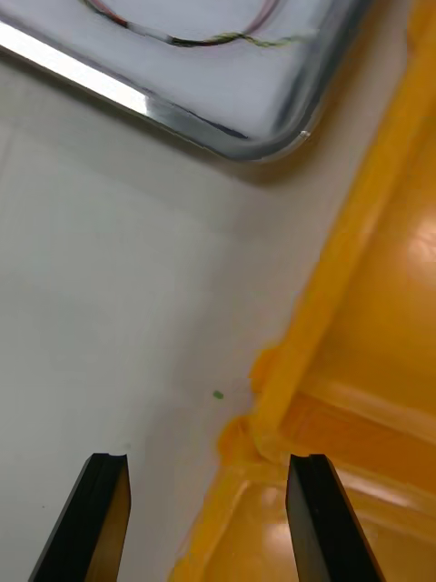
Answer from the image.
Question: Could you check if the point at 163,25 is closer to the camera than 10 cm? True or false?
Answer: false

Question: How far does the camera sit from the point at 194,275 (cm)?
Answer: 24.5

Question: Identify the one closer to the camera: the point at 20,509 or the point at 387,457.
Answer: point at 387,457

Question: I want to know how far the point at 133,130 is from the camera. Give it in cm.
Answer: 22.8

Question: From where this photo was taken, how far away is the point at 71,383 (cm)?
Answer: 25.8

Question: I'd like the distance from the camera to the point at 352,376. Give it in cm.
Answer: 26.0

